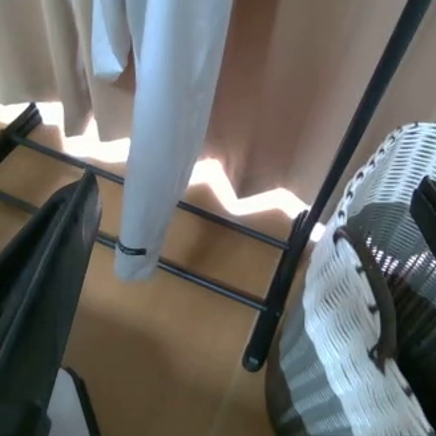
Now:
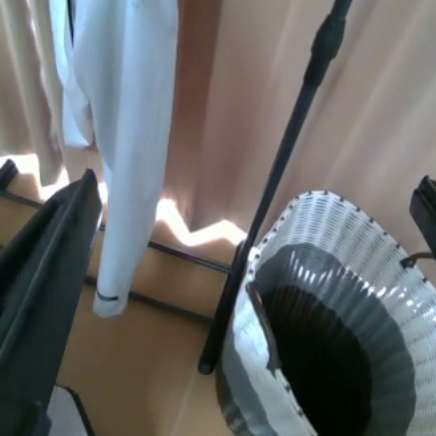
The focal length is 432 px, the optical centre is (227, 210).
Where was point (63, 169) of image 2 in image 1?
[91, 116]
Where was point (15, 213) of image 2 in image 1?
[35, 162]
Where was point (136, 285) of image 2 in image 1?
[169, 251]
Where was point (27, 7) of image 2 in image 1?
out of view
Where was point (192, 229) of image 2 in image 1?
[240, 195]
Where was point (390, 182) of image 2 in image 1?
out of view
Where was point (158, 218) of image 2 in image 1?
[199, 180]
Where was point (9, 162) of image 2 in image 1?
[32, 108]
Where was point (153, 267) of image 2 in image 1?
[191, 234]
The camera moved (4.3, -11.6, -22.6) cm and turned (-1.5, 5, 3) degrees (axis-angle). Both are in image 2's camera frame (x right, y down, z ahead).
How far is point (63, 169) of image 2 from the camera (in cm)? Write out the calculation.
Same point in image 1: (91, 116)
Lens distortion: small
With the camera's turn undone = (91, 116) rotated by (1.5, -5, -3) degrees = (42, 109)
Parallax in y = 109 - 169 = -60 px
Pixels from centre = 109 - 210 = -101 px
Depth = (focal length × move down - pixels from centre × move ahead) / parallax = (432 × (-11.6) - (-101) × (-22.6)) / (-60) = (-5011.2 - 2282.6) / (-60) = -7293.8 / (-60) = 121.6 cm
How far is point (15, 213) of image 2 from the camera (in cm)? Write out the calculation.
Same point in image 1: (35, 162)
Lens distortion: small
With the camera's turn undone = (35, 162) rotated by (1.5, -5, -3) degrees = (-15, 160)
Parallax in y = 160 - 213 = -53 px
Pixels from centre = 160 - 210 = -50 px
Depth = (focal length × move down - pixels from centre × move ahead) / parallax = (432 × (-11.6) - (-50) × (-22.6)) / (-53) = (-5011.2 - 1130) / (-53) = -6141.2 / (-53) = 115.9 cm
